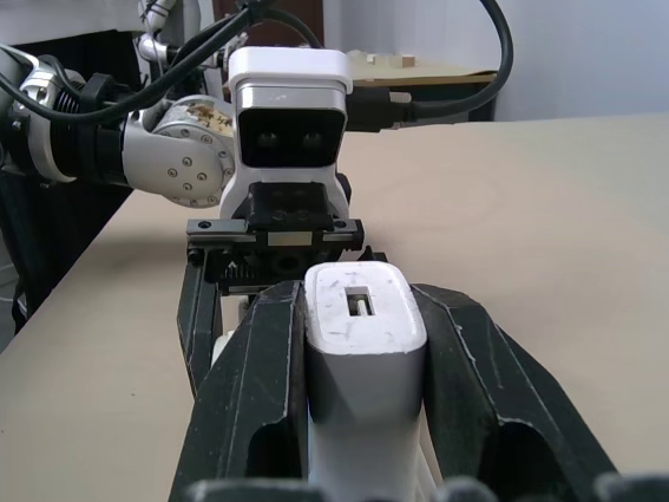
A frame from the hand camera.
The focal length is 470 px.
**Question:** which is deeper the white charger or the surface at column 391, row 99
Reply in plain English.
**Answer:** When the white charger and the surface at column 391, row 99 are compared by camera distance, the farther is the surface at column 391, row 99.

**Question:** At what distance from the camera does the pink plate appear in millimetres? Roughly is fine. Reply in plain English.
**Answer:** I'd need a view that shows the pink plate, and this one doesn't.

